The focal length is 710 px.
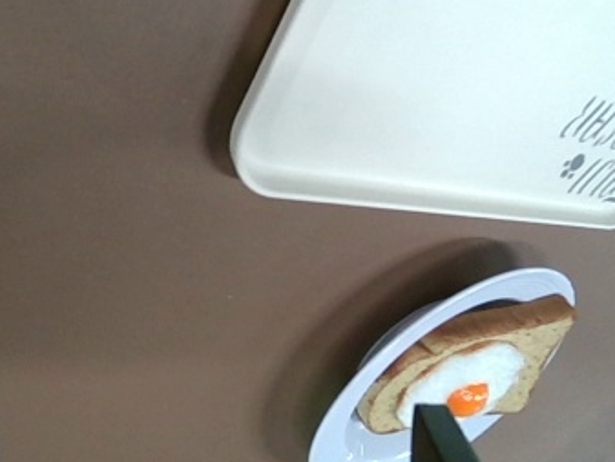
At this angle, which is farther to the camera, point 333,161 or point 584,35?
point 584,35

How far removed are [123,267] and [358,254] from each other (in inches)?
5.57

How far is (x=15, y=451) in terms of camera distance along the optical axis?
0.352 meters

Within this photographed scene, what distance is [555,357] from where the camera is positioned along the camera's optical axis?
66.8cm

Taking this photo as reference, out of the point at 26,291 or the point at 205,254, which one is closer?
the point at 26,291

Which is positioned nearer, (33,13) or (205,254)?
(33,13)

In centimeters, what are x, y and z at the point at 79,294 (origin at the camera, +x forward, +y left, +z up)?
(30.8, 10.1, -2.8)

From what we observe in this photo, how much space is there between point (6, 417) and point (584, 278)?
45.0 cm

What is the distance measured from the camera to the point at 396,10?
0.296 metres

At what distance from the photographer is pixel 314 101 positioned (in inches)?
12.00

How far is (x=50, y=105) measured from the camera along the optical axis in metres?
0.242

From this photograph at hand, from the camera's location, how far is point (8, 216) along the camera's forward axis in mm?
262

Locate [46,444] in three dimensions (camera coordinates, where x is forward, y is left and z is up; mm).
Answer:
(361, 134, -109)

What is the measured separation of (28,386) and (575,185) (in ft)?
1.172

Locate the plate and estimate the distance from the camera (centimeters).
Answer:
(345, 448), 49.2 centimeters

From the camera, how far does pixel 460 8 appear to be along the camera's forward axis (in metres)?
0.316

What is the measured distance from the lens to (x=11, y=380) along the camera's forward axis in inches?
12.57

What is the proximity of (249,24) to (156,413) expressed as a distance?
230 mm
